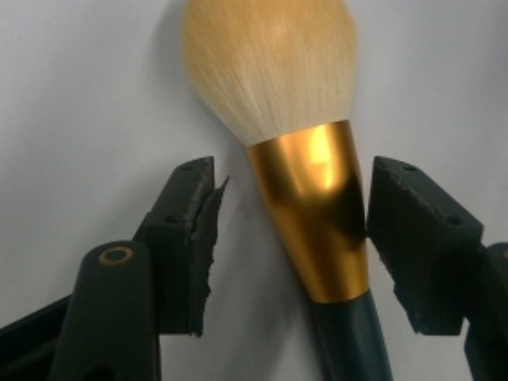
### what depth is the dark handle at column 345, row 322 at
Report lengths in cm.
Its depth is about 9.1 cm.

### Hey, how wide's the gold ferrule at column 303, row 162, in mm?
I'd say 20 mm.

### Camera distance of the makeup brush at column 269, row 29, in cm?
Maybe 7.9 cm.

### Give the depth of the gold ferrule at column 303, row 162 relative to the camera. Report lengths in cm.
About 8.7 cm.

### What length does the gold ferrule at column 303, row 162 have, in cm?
It measures roughly 4.0 cm.

